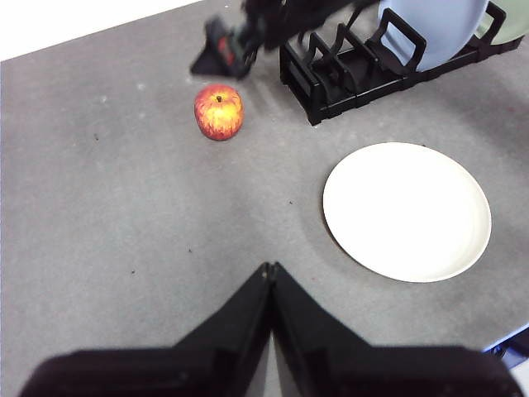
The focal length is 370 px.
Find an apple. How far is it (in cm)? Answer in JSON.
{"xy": [219, 112], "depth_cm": 52.0}
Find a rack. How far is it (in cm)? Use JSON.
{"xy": [336, 82], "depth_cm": 59.7}
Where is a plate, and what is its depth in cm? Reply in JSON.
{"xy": [407, 211], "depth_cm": 47.9}
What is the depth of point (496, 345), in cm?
39.9
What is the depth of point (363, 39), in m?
0.677
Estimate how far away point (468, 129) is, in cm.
55.4
